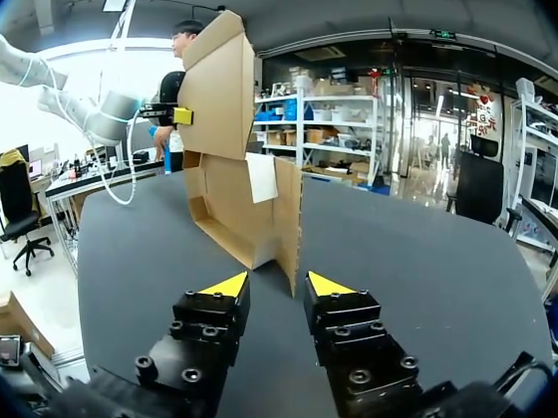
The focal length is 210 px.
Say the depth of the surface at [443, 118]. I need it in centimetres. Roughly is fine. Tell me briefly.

291 centimeters or so.

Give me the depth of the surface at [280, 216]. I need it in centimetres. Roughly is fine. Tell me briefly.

It's roughly 23 centimeters from the lens.

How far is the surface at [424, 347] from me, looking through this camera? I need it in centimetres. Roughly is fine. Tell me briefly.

13 centimeters from the camera.

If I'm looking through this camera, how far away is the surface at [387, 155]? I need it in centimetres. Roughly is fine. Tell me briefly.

Maybe 249 centimeters.

